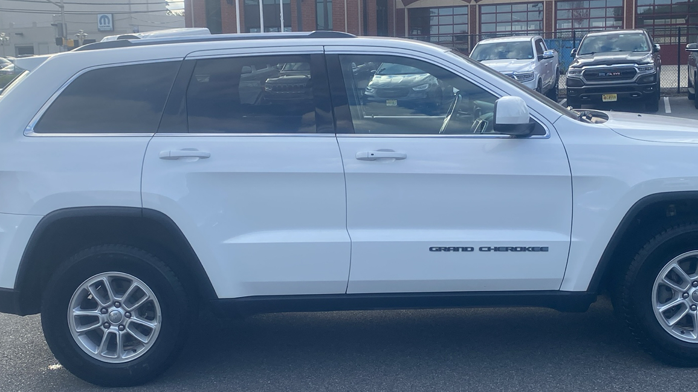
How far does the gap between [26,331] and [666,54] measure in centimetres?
3896

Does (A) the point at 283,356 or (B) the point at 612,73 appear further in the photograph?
(B) the point at 612,73

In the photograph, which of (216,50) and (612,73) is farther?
(612,73)

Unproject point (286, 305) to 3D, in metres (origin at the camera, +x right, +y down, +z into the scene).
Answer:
(-0.34, 0.60, 4.43)

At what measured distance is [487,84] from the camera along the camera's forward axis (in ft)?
14.5

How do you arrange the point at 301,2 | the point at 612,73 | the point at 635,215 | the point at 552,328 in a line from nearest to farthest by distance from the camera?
the point at 635,215 < the point at 552,328 < the point at 612,73 < the point at 301,2

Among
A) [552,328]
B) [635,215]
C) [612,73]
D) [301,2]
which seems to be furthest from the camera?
[301,2]

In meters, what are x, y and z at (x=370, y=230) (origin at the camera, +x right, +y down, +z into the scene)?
(0.11, 0.18, 4.31)

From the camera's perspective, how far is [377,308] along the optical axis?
4453mm

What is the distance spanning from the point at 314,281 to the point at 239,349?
1025 millimetres

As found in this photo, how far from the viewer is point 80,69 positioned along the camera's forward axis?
4568 mm

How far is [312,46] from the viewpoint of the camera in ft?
14.8

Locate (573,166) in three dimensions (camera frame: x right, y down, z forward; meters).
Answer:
(1.18, -0.16, 4.26)

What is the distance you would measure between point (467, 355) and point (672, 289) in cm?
121

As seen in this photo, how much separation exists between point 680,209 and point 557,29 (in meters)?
40.3

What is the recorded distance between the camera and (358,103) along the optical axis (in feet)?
14.6

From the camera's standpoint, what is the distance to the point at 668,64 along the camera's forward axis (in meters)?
38.3

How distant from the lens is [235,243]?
170 inches

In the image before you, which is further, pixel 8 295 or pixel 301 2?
pixel 301 2

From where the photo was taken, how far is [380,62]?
4.51 metres

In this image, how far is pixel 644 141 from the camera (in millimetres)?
4314

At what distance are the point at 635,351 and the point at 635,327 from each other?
40 centimetres

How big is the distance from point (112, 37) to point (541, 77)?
48.7ft
